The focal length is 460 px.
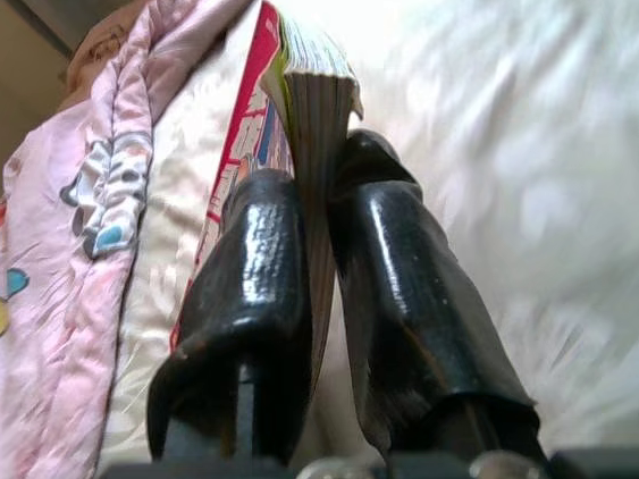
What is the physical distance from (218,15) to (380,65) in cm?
41.7

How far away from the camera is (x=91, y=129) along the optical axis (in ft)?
1.883

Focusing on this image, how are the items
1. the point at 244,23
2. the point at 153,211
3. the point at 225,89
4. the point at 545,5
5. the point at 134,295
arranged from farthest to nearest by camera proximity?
1. the point at 244,23
2. the point at 225,89
3. the point at 153,211
4. the point at 134,295
5. the point at 545,5

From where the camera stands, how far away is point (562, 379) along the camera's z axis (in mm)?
161

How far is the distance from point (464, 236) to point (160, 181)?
1.153 feet

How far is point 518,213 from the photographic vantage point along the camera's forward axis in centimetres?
20.9

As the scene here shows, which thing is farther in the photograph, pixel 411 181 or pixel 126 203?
pixel 126 203

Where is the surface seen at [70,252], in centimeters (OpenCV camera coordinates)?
(-24.2, 1.3, 43.1)

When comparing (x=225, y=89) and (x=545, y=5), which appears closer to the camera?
(x=545, y=5)

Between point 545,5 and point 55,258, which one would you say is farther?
point 55,258

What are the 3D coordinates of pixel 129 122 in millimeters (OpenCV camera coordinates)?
(-240, -148, 565)

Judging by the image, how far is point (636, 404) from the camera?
146 millimetres

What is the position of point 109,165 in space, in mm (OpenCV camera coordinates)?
(-240, -84, 508)

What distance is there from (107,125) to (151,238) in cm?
24.0

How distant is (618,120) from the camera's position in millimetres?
209

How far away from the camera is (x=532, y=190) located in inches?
8.35

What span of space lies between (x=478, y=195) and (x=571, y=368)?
9.5cm

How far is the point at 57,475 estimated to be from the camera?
0.251m

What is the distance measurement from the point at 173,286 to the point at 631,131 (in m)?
0.296

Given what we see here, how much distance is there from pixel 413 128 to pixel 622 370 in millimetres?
181

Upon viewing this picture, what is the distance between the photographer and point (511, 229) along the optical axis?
0.678 ft

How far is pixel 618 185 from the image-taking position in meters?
0.191

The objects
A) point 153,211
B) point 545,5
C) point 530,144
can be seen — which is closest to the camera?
point 530,144
